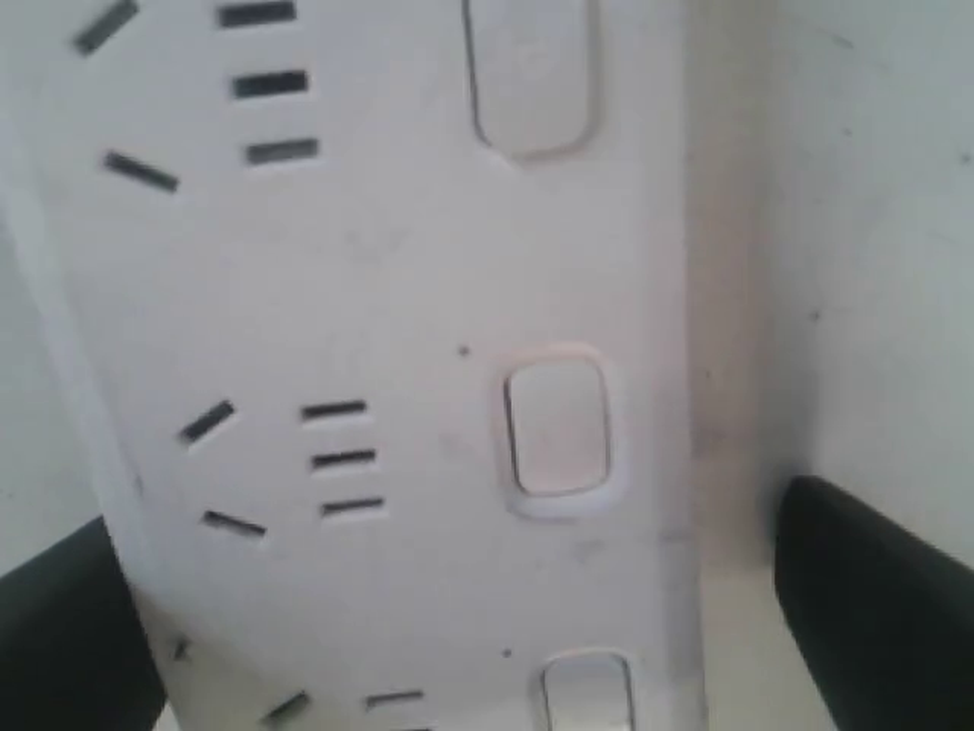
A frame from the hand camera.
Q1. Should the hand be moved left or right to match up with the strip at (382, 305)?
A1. left

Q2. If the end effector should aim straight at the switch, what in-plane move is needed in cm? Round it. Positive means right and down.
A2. (+1, -3)

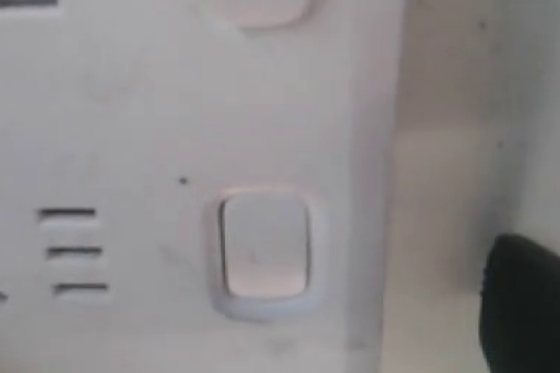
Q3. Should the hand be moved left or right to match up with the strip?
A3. left

